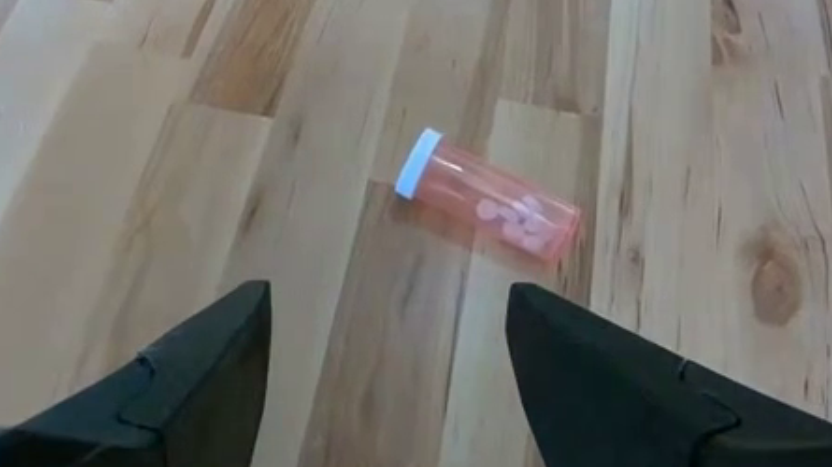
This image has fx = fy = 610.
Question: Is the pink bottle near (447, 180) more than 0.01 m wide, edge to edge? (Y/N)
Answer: Y

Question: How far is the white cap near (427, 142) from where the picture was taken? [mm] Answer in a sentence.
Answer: The white cap near (427, 142) appears at a camera distance of 213 mm.

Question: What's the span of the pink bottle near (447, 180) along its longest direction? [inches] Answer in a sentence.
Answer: The physical length of the pink bottle near (447, 180) comes to roughly 2.5 in.

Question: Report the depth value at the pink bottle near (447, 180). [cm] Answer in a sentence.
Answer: In this image, the depth of the pink bottle near (447, 180) is roughly 22.1 cm.

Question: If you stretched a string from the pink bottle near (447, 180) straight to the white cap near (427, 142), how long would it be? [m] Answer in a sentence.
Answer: Measured point to point, the pink bottle near (447, 180) and the white cap near (427, 142) are 0.017 m apart.

